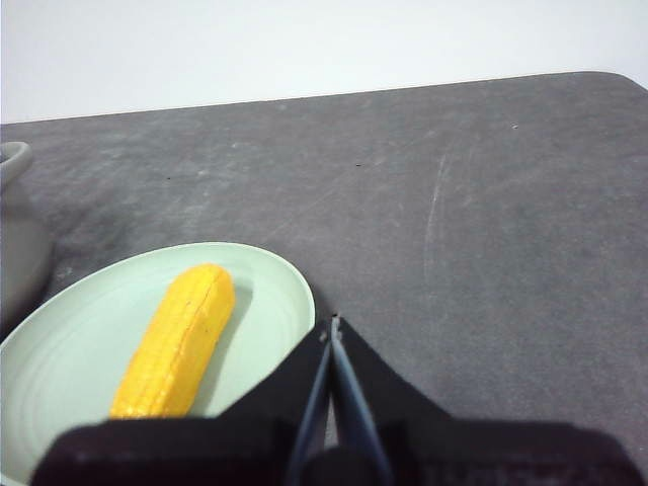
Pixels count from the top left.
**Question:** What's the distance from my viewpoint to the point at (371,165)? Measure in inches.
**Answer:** Around 20 in.

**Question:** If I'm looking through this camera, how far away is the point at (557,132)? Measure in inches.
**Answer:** Its depth is about 20 in.

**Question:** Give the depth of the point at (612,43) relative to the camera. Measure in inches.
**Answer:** Maybe 26 in.

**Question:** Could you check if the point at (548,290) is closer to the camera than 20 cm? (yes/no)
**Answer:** no

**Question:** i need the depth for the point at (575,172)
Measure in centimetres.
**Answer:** It's 43 cm away.

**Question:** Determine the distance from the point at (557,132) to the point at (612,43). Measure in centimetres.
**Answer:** It's about 27 cm.

